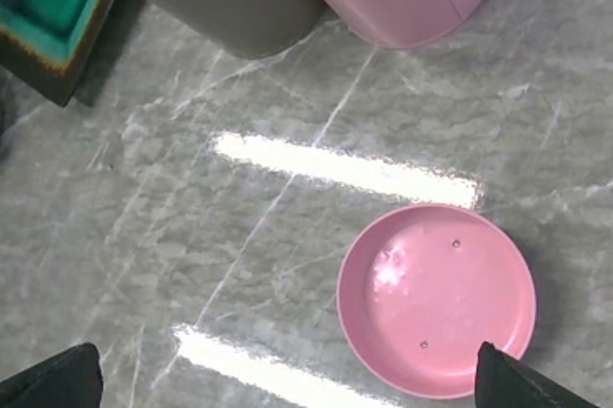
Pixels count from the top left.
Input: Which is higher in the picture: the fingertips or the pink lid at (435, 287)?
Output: In the picture, the pink lid at (435, 287) appears higher than the fingertips.
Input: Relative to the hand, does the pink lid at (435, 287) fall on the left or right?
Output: Relative to the gripper, the pink lid at (435, 287) is on the right.
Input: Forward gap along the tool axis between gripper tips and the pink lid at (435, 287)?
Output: The approach depth from the fingertips to the pink lid at (435, 287) is about 6 in.
